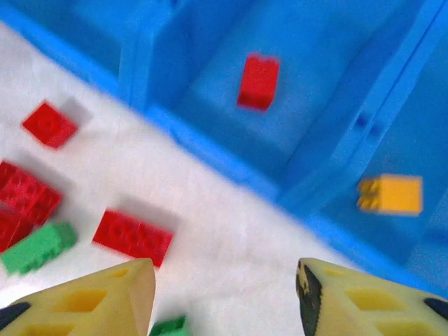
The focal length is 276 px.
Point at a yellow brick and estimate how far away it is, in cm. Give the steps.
Pixel: (390, 194)
Edge pixels: (389, 214), (392, 175)
Size in the image = sqrt((392 - 389)^2 + (214 - 175)^2) = 39 px
Real size ≈ 3.6 cm
Distance = focal length * real size / size in the image = 276 * 3.6 / 39 = 25.5 cm
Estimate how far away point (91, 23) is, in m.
0.284
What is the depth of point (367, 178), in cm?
27.8
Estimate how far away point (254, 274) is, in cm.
26.1
